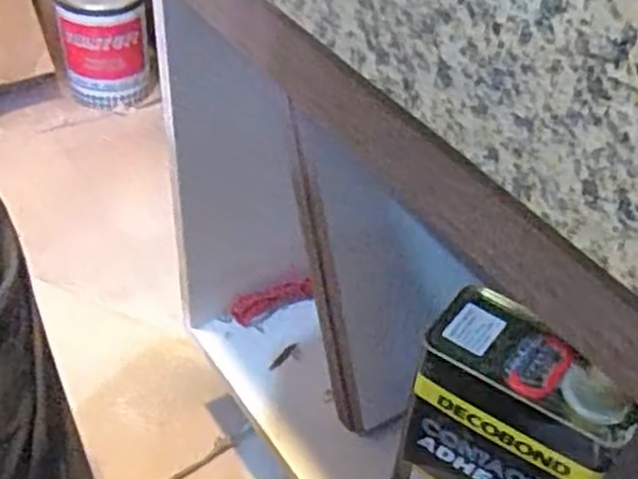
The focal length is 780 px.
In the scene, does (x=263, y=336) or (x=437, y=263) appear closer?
(x=437, y=263)

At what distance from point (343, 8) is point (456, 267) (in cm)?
40.9

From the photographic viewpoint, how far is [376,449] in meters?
0.79

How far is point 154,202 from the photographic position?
1.39 m

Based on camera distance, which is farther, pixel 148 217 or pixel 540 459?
pixel 148 217

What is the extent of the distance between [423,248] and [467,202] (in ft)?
1.16

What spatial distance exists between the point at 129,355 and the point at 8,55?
682 millimetres

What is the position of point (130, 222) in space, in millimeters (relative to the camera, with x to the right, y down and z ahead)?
(-322, -26, 1356)

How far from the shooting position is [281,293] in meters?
0.91

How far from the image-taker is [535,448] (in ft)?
1.87

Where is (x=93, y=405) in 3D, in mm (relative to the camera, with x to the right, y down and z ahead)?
(-294, 217, 1005)

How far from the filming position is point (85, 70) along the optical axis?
155.2 centimetres

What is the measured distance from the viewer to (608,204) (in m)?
0.29

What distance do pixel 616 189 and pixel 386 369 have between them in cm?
54.5

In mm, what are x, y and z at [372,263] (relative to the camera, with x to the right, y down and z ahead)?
(54, 25, 780)

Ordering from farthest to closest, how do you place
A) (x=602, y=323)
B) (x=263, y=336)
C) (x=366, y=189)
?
(x=263, y=336)
(x=366, y=189)
(x=602, y=323)

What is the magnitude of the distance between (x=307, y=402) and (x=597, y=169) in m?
0.60

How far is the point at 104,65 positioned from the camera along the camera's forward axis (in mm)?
1547

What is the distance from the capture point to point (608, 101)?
10.86 inches

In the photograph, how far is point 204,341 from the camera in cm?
89.5

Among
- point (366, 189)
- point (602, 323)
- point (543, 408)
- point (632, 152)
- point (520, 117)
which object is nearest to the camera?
point (632, 152)

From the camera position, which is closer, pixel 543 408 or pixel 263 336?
pixel 543 408

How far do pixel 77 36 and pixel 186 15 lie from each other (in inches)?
37.93
